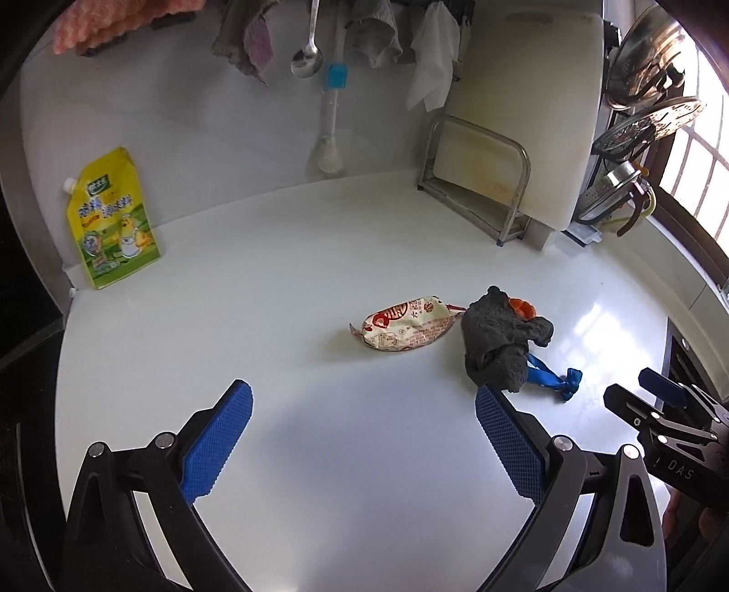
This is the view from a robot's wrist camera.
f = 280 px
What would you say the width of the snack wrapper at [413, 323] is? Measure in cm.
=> 4.4 centimeters.
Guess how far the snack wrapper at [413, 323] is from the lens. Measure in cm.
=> 25.7 centimeters.
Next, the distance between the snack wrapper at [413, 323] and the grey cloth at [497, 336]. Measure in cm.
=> 7.9 centimeters.
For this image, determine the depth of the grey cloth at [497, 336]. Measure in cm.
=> 23.3 centimeters.
